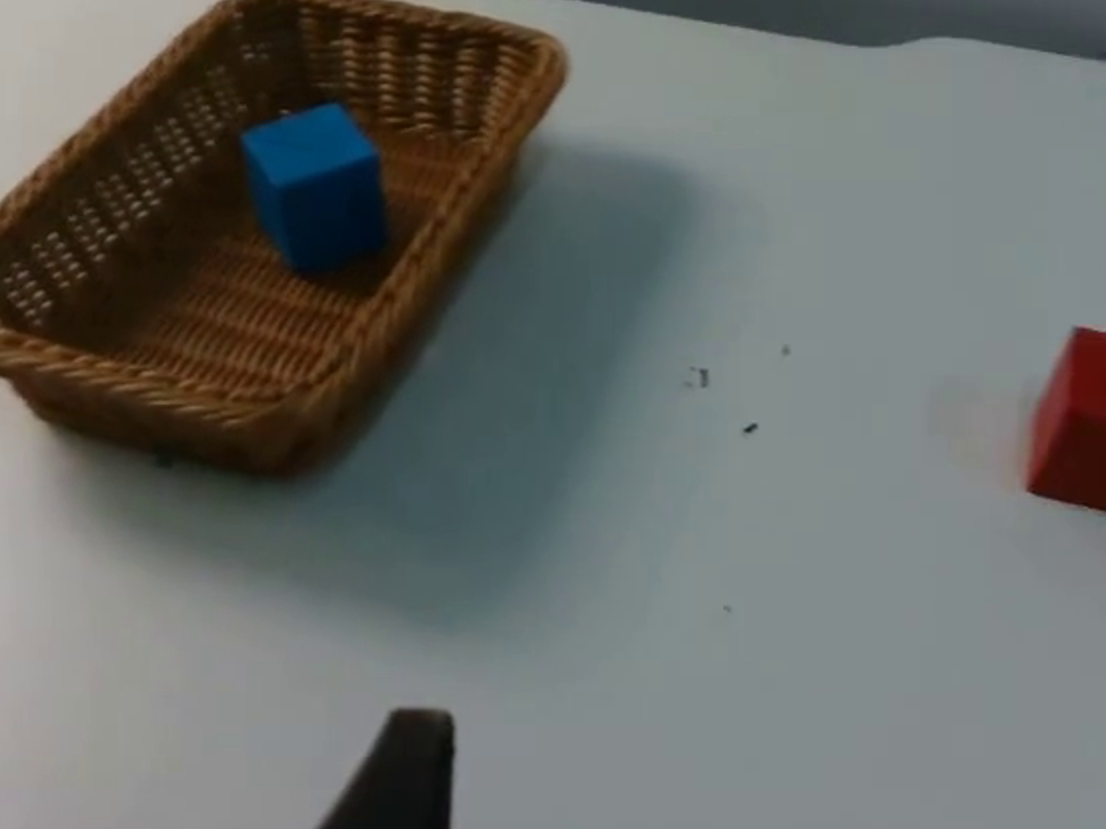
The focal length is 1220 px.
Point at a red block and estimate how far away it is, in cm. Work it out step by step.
Pixel: (1088, 417)
Edges: (1084, 327), (1084, 505)
Apparent span = 505 - 327 = 178 px
True span: about 7.0 cm
Distance from the camera = focal length * true span / apparent span = 1220 * 7.0 / 178 = 48.0 cm
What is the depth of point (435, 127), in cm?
64.9
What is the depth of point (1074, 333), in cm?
48.4
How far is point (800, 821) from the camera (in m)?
0.402
